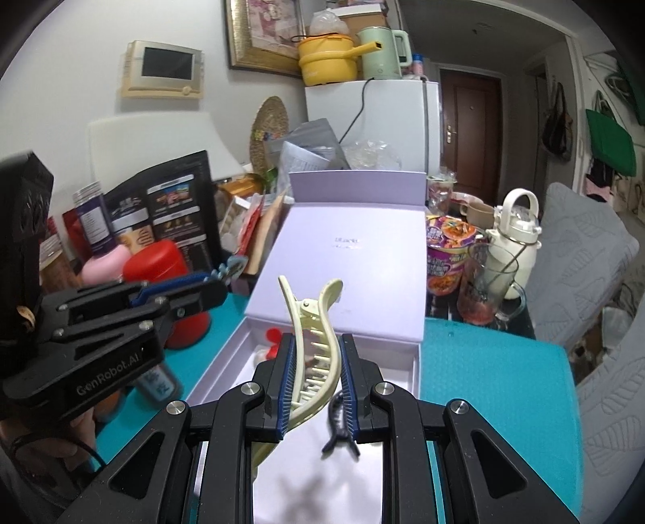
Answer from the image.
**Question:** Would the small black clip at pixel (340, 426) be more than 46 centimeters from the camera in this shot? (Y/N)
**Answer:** N

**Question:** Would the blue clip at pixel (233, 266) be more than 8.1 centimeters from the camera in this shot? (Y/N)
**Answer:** Y

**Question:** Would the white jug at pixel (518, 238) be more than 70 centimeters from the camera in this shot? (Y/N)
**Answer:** N

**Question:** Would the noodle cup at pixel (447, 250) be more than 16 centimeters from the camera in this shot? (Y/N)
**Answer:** Y

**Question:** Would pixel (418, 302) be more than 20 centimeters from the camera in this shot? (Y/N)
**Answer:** Y

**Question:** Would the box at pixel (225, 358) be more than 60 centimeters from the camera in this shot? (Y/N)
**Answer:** N

